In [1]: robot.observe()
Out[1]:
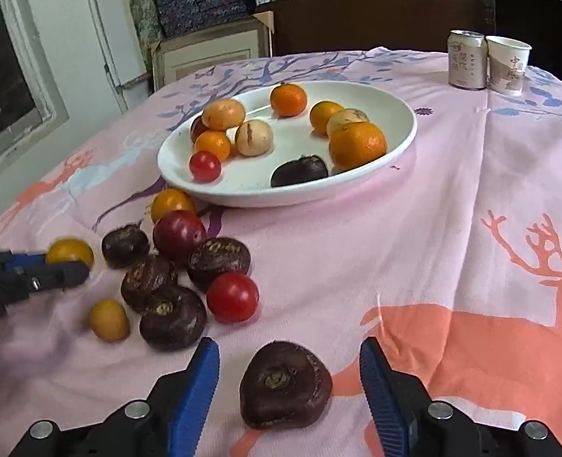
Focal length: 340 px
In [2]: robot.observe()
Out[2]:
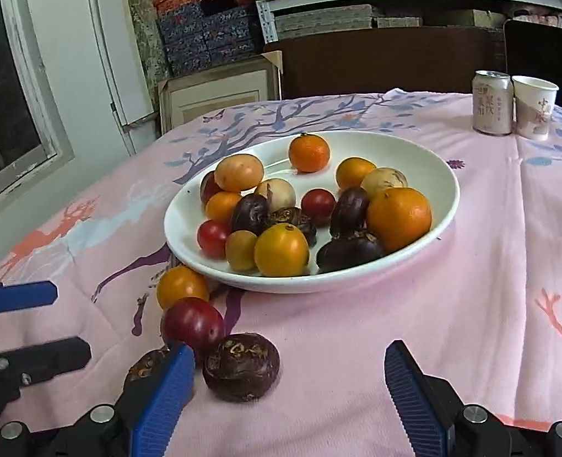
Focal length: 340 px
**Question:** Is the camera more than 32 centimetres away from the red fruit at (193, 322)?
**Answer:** No

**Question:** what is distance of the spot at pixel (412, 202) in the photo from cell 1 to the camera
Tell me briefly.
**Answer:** Depth: 25 centimetres.

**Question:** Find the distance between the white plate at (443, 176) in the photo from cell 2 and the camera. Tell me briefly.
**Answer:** Roughly 27 centimetres.

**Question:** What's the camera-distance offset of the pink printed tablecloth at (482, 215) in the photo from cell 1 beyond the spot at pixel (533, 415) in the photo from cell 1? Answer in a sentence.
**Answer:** I'd say 11 centimetres.

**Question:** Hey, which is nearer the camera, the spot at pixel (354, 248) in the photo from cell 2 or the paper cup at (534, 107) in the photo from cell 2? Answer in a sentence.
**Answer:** The spot at pixel (354, 248) in the photo from cell 2 sits closer.

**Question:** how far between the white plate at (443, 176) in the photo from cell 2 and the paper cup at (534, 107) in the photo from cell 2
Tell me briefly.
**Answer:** Looks like 26 centimetres.

